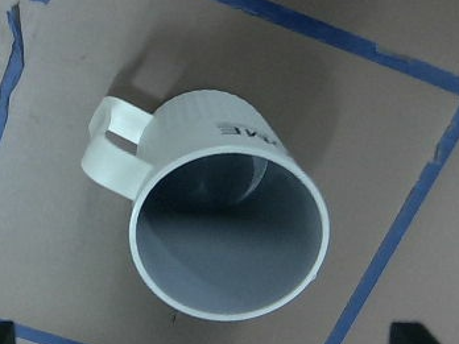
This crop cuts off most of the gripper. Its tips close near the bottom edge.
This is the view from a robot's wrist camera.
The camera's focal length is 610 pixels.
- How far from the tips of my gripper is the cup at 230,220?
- 175 mm.
